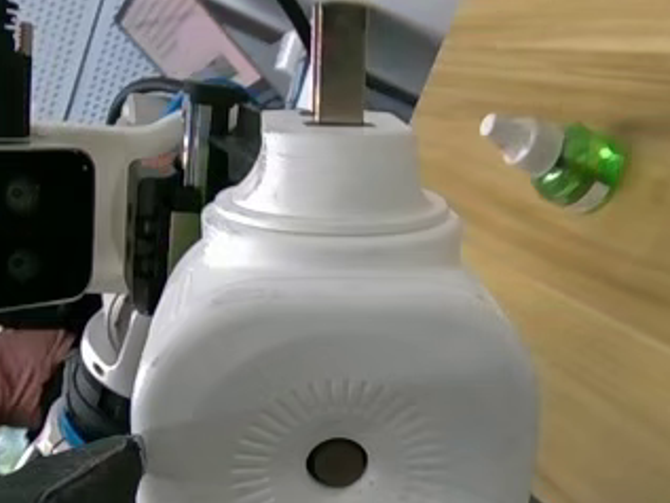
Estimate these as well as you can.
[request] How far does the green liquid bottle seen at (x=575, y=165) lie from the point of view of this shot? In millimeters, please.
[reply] 435mm
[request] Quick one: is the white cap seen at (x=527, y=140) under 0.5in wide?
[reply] No
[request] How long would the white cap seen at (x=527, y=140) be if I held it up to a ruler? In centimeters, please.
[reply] 4.4cm
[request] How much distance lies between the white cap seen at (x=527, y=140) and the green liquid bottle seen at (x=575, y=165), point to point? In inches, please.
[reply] 1.2in
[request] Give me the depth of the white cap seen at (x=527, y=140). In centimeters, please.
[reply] 42.8cm
